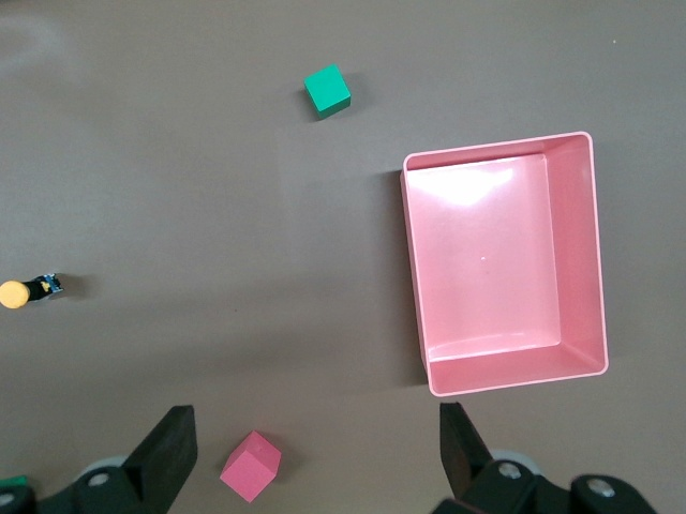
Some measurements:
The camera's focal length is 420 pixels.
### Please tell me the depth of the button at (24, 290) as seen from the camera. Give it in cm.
~55.0 centimeters.

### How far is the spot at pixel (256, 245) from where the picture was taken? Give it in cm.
~63.4 centimeters.

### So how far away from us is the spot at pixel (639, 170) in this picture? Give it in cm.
~62.4 centimeters.

